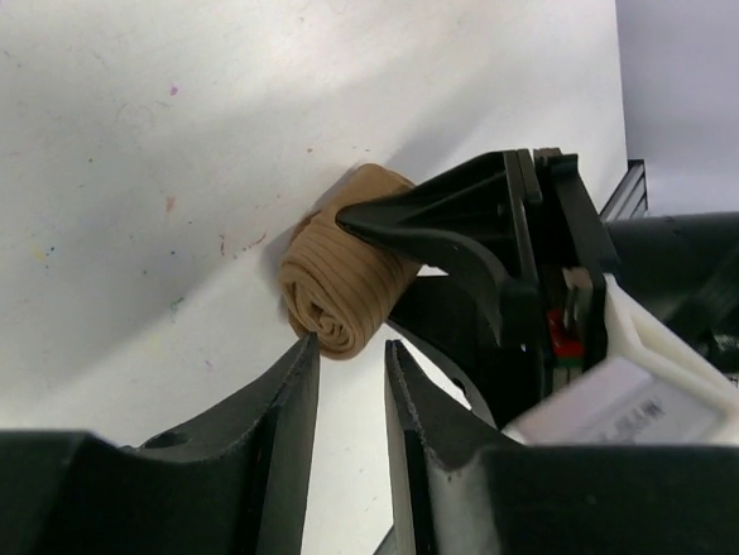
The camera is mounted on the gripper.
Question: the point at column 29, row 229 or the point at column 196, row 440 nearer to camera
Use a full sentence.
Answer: Of the point at column 29, row 229 and the point at column 196, row 440, the lower depth value goes to the point at column 196, row 440.

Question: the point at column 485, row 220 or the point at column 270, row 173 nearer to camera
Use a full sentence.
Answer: Of the point at column 485, row 220 and the point at column 270, row 173, the lower depth value goes to the point at column 485, row 220.

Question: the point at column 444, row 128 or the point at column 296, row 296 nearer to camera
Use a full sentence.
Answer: Of the point at column 444, row 128 and the point at column 296, row 296, the lower depth value goes to the point at column 296, row 296.

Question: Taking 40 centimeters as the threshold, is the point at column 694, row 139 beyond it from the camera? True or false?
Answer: True

